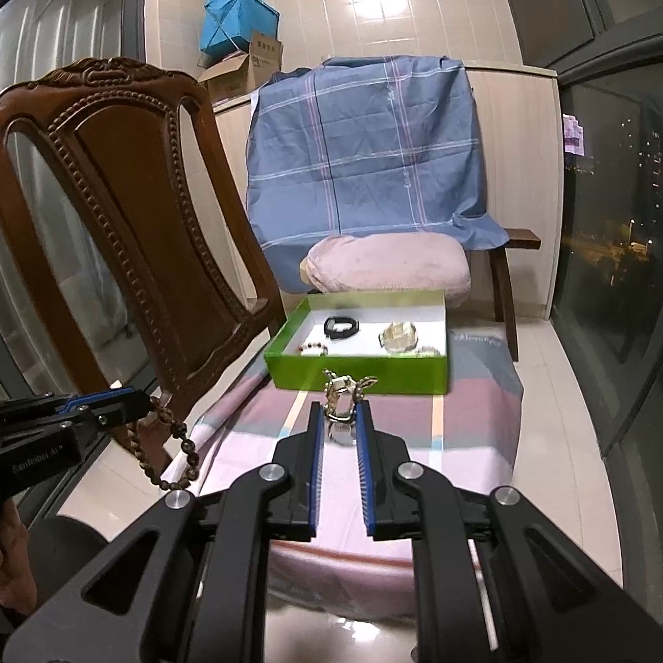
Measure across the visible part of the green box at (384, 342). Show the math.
Real span ≈ 30.2 cm
Opposite edges: (270, 342), (446, 342)
Span in pixels = 446 − 270 = 176 px
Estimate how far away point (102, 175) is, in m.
0.275
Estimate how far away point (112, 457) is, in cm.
89.8
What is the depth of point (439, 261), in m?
0.670
